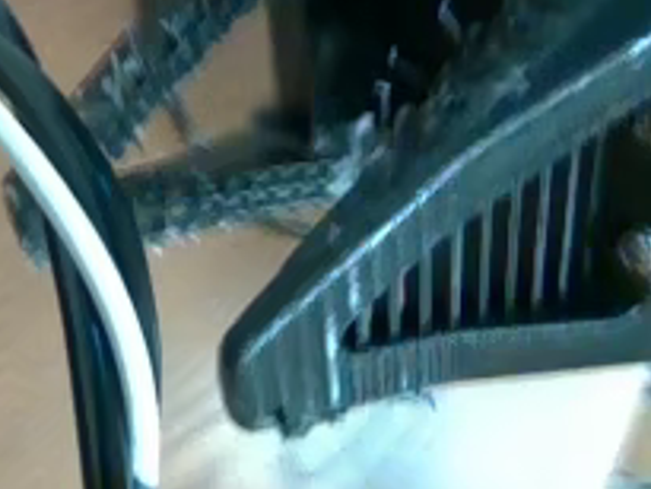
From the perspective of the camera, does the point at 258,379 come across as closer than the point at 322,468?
Yes

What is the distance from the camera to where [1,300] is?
0.983 ft

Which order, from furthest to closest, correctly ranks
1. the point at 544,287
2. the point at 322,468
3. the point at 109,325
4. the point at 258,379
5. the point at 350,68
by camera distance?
the point at 322,468 > the point at 350,68 > the point at 544,287 > the point at 258,379 > the point at 109,325

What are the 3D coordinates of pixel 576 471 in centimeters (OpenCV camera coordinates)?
(16.2, 15.1, 73.9)

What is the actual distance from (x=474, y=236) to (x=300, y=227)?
0.312 m

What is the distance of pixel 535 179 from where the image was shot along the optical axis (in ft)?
0.453

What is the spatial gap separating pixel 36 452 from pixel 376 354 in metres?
0.202

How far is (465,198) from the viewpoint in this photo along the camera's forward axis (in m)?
0.126

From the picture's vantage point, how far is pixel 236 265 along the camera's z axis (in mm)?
411

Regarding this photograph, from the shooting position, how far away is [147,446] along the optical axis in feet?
0.294

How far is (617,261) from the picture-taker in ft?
0.489

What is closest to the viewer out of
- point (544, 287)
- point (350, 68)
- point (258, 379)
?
point (258, 379)

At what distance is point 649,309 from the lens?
15.1cm

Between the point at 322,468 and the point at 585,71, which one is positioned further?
the point at 322,468

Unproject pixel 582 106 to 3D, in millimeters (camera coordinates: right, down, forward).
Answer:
(29, -16, 126)

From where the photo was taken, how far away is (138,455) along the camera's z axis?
0.089 metres

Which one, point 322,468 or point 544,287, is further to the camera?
point 322,468

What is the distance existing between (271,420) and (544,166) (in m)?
0.044

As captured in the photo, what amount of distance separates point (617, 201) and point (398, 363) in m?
0.037

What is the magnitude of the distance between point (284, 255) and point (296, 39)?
0.884ft

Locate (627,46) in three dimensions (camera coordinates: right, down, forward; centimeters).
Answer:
(3.3, -2.3, 12.5)

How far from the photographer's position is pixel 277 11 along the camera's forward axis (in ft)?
0.578

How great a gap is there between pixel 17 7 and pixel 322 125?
0.172m
